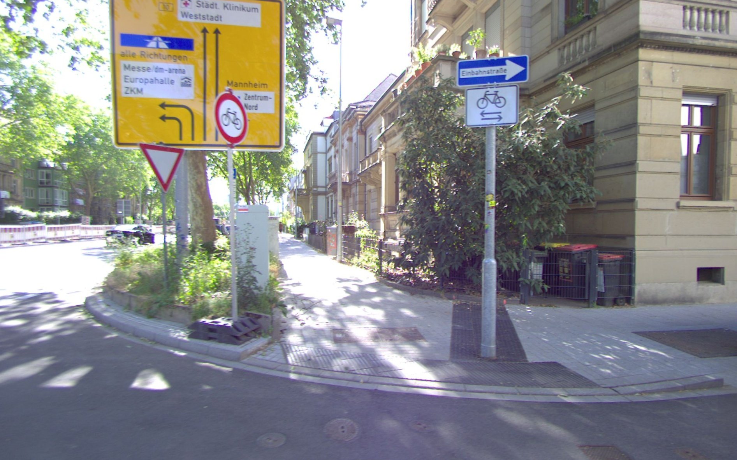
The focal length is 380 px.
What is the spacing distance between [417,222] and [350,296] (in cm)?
192

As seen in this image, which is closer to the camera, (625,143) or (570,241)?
(625,143)

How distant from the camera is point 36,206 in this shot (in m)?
64.8

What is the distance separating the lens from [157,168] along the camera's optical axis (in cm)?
622

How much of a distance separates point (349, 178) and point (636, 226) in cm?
2538

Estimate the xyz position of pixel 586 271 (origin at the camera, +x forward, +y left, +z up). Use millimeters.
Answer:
(6900, -3936, -722)

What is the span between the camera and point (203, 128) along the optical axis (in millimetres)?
7740

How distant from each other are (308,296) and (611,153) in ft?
21.5

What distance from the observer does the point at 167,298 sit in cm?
579

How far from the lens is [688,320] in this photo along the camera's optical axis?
5921mm

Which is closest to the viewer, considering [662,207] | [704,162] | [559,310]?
[559,310]

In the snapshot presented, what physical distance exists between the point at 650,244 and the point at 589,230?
1.15m

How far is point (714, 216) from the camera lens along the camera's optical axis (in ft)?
24.9

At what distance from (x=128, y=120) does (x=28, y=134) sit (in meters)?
39.8

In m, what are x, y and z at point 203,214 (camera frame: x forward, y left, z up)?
(11.25, 4.84, 0.45)

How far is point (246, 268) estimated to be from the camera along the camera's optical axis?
5.43 metres

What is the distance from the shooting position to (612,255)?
7.07 metres

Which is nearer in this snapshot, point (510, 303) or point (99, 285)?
point (510, 303)

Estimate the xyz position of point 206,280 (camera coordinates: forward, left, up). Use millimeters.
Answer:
(6548, 2771, -828)

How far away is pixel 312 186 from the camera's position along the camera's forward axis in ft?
145

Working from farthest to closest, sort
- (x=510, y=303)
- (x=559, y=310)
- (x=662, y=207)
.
1. (x=662, y=207)
2. (x=510, y=303)
3. (x=559, y=310)

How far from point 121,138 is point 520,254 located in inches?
313

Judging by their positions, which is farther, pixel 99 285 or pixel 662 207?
pixel 99 285
